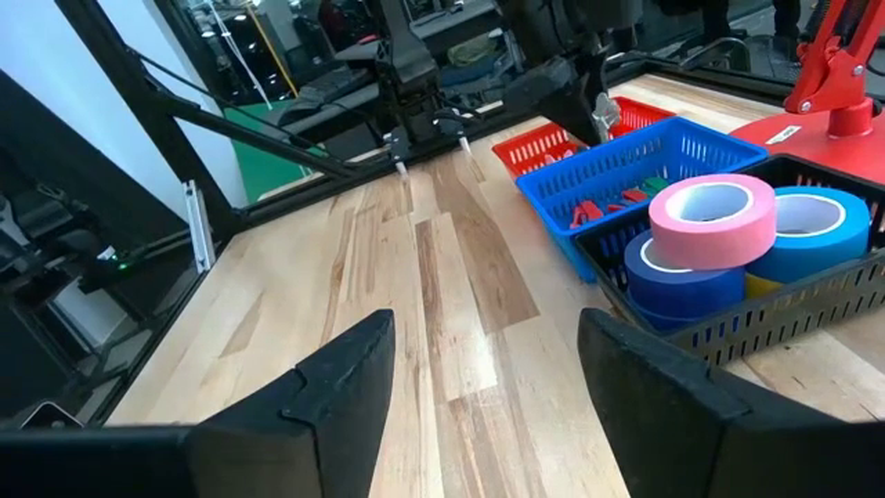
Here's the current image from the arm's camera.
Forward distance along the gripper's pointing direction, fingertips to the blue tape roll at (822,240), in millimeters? 120 millimeters along the approach axis.
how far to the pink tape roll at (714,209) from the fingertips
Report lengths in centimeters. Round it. 20 centimeters.
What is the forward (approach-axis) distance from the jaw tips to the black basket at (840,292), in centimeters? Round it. Still 10 centimeters.
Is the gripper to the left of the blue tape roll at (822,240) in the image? yep
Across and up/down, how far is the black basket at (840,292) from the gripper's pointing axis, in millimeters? The sideways and vertical offset from the gripper's axis to the black basket at (840,292) is 180 millimeters to the right and 41 millimeters down.
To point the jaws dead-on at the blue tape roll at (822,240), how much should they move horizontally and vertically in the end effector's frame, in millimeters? Shift 180 millimeters to the right and 21 millimeters down.
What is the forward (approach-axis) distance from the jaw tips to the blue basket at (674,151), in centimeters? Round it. I'd say 31 centimeters.
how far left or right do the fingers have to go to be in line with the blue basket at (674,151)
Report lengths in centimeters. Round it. Just about 19 centimeters to the right.
